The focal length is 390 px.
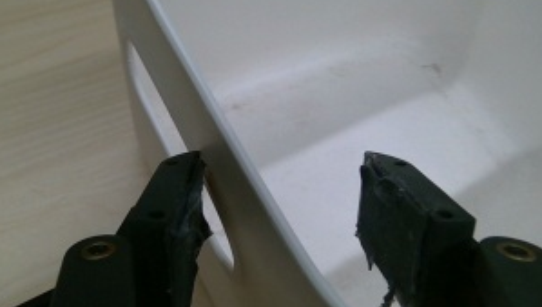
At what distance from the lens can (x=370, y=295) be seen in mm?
211

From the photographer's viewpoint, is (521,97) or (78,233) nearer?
(78,233)

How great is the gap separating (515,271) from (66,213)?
0.205 metres

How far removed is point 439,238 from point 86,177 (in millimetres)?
198

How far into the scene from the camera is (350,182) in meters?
0.245

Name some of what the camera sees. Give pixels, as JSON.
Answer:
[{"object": "bin", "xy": [265, 211]}]

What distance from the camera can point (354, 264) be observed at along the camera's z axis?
0.218 m

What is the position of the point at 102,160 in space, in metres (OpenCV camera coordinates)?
(-0.098, 0.004, 0.224)

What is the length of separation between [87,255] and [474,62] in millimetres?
312

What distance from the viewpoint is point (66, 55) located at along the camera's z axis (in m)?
0.258

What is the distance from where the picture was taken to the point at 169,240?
0.234 feet

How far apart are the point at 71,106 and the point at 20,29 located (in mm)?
75

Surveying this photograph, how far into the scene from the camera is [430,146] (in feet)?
0.897

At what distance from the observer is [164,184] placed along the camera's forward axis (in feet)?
0.283

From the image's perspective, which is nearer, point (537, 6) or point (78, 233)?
point (78, 233)

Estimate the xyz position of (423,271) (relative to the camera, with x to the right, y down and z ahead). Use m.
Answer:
(0.029, 0.023, 0.077)

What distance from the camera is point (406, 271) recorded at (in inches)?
3.21
